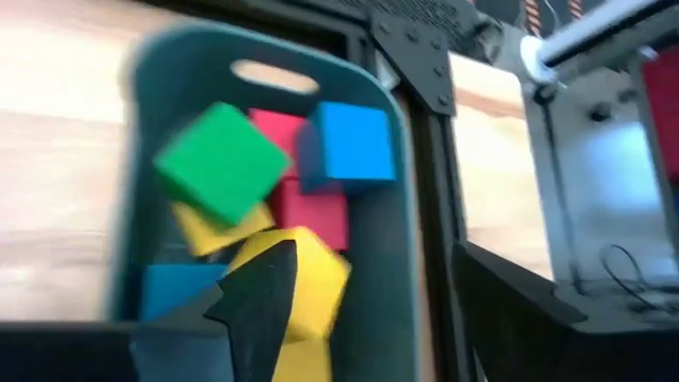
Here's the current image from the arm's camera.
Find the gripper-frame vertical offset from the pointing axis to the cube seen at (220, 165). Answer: The gripper's vertical error to the cube seen at (220, 165), expressed in its own frame, is 2.6 cm up.
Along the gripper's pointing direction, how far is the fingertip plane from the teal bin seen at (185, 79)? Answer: That'd be 3.9 cm.
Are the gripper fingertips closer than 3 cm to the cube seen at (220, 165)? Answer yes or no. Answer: no
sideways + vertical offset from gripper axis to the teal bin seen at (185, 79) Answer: Move the gripper 6.9 cm to the left and 5.0 cm up.
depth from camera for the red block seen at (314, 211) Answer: Depth: 14.7 cm.
